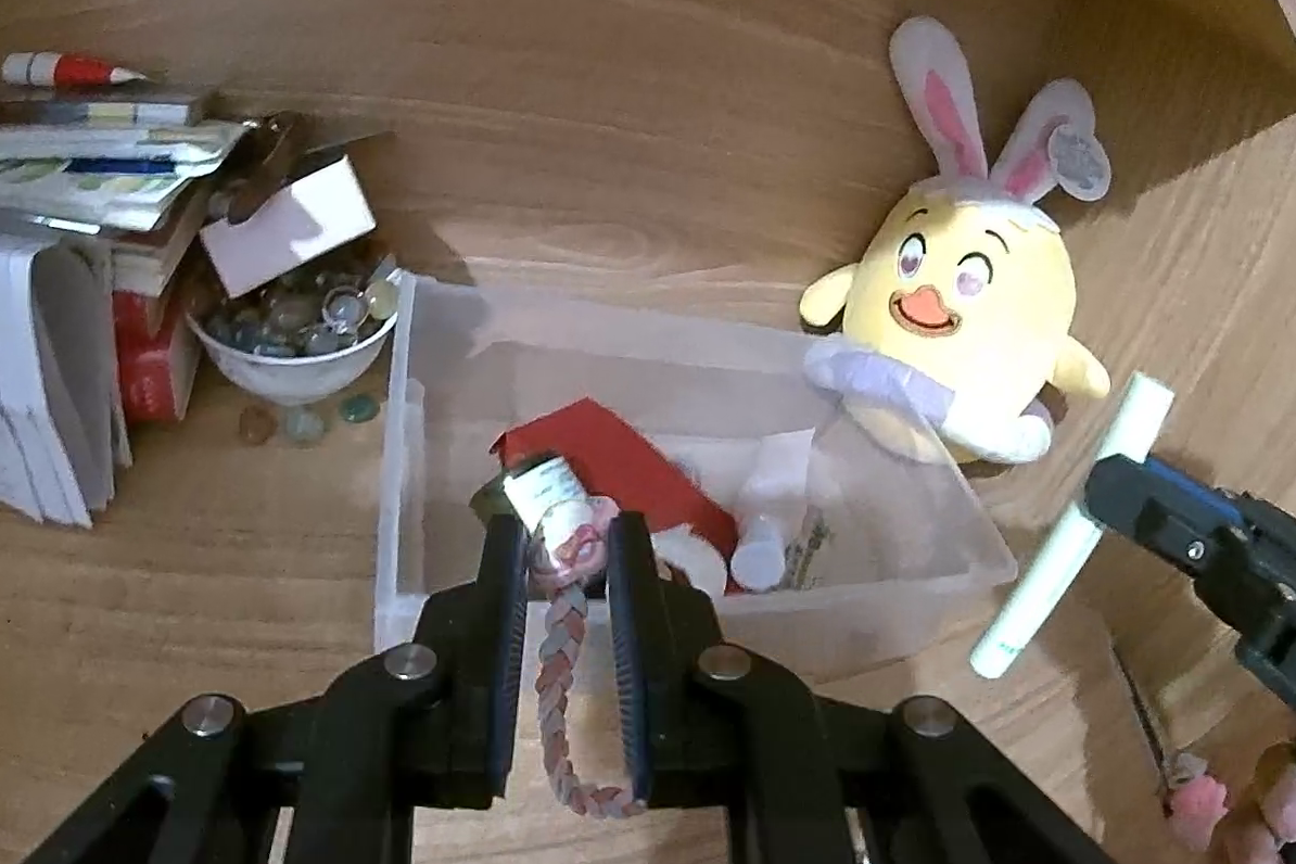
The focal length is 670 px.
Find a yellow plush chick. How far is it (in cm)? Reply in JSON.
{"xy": [952, 306], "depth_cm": 33.3}
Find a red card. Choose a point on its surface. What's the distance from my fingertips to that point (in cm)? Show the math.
Where the fingertips would meet: at (568, 540), depth ≈ 13.1 cm
Red card: at (626, 453), depth ≈ 29.8 cm
Ahead = object depth - fingertip depth = 29.8 - 13.1 = 16.7 cm
Right of the fingertips ≈ 2.6 cm
Down from the fingertips ≈ 0.4 cm
Total distance = √(ahead² + right² + down²) = √(16.7² + 2.6² + 0.4²) = 16.9 cm
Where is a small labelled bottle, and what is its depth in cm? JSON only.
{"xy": [540, 485], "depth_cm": 23.8}
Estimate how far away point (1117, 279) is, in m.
0.323
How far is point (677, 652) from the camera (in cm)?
8.0
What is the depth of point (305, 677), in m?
0.210
